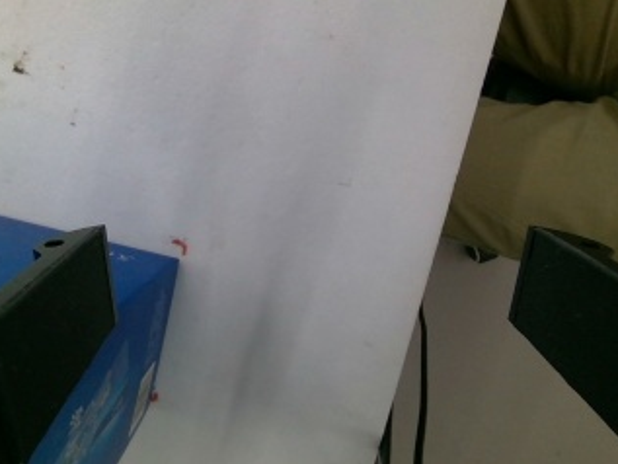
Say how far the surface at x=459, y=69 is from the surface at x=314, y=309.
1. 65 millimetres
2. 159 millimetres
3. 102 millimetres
2.
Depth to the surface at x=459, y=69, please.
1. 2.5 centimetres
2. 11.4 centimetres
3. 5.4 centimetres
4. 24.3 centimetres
4.
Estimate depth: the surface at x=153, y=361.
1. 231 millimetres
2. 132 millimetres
1.
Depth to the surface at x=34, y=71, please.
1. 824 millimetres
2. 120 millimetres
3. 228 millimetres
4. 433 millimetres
3.
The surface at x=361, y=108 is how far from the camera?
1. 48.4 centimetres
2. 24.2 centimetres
2.
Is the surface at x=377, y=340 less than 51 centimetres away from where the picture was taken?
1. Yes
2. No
1.
